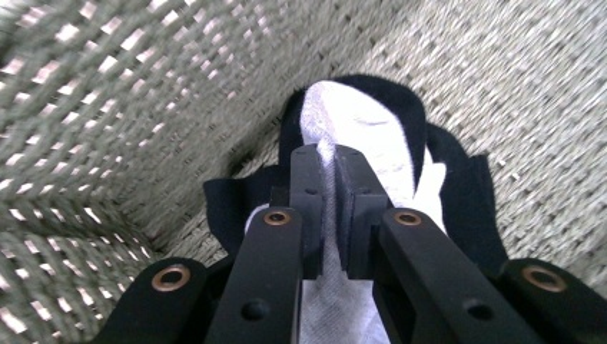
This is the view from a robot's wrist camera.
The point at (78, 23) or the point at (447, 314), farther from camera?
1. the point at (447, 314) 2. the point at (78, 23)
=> 2. the point at (78, 23)
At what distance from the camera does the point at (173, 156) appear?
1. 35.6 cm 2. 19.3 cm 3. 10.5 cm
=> 2. 19.3 cm
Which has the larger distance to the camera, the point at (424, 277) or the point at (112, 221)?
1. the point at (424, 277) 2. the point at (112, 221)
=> 2. the point at (112, 221)
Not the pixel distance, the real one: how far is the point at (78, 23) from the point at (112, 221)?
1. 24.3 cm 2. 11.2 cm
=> 2. 11.2 cm
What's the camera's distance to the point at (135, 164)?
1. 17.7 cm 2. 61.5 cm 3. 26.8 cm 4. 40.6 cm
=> 1. 17.7 cm
